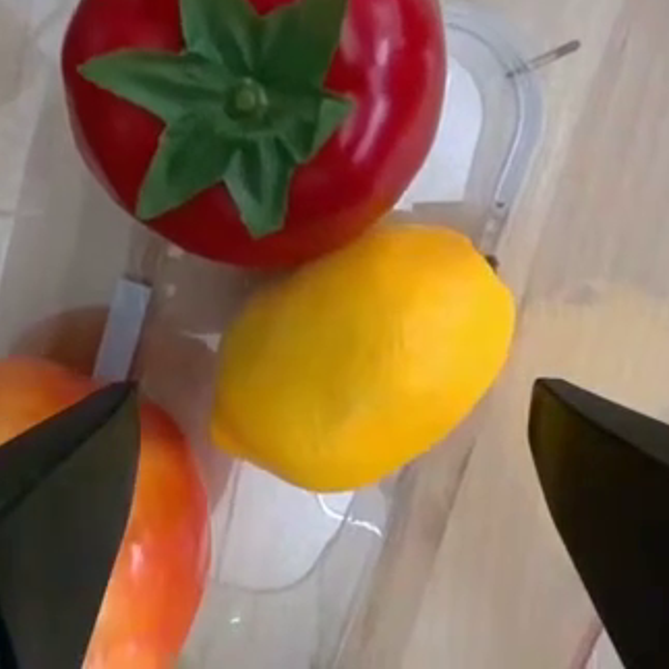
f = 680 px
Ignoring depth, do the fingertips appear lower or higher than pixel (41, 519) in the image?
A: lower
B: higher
B: higher
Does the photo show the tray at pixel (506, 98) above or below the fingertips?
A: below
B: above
B: above
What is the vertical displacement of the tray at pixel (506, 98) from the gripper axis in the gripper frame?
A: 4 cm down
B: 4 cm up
B: 4 cm up
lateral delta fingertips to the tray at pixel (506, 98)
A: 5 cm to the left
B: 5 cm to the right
B: 5 cm to the right
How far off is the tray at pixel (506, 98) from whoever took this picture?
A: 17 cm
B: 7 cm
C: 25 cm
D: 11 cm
A: 17 cm
